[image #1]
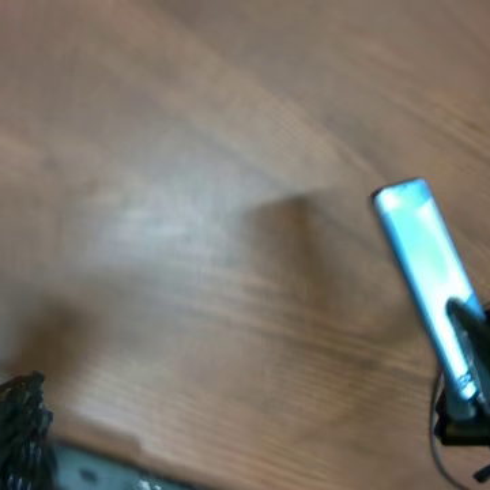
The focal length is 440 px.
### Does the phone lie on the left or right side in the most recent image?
Right.

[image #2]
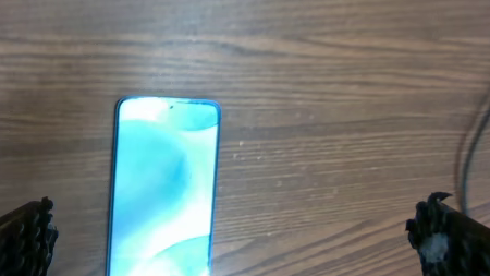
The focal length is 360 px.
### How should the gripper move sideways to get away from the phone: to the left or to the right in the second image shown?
Right.

